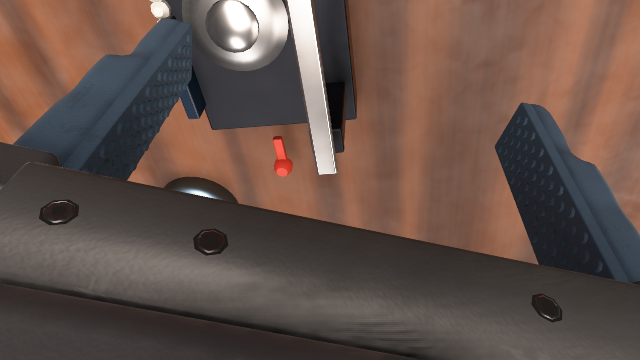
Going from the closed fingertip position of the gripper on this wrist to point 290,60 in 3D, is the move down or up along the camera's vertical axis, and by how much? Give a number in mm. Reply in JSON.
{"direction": "up", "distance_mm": 76}

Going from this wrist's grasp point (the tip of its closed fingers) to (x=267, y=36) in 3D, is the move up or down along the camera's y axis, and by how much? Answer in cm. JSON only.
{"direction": "up", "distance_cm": 8.9}

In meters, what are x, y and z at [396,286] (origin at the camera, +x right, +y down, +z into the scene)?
(0.011, 0.015, 0.062)

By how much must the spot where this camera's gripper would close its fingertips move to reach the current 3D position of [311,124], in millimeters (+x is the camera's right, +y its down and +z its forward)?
(-18, -8, 157)

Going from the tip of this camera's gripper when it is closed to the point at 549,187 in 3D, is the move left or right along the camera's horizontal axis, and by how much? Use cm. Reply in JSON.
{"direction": "right", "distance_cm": 5.2}

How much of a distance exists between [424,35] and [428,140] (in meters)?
0.123

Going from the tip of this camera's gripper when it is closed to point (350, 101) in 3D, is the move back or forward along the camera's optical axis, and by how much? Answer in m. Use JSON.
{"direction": "forward", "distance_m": 0.264}

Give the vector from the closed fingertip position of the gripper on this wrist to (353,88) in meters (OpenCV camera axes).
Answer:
(0.019, -0.054, 0.256)

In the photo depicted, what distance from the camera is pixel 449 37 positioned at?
0.411 metres

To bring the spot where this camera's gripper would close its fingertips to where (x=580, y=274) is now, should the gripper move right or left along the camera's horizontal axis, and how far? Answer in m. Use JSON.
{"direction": "right", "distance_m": 0.031}

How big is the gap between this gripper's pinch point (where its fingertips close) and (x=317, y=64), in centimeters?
13.5

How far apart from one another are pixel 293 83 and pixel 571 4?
0.256 meters

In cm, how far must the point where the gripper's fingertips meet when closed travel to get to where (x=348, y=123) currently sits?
33.6

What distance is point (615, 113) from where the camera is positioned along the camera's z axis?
0.450 m

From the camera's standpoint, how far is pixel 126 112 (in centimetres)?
10.0

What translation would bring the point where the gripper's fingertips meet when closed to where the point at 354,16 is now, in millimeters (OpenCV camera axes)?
(20, -121, 256)

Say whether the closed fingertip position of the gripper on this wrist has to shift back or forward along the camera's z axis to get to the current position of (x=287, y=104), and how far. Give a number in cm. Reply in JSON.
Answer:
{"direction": "forward", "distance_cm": 27.1}

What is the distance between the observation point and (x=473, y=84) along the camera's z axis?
17.35 inches

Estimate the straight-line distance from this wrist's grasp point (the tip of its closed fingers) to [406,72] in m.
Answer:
0.308

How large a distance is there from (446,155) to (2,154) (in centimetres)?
47.1
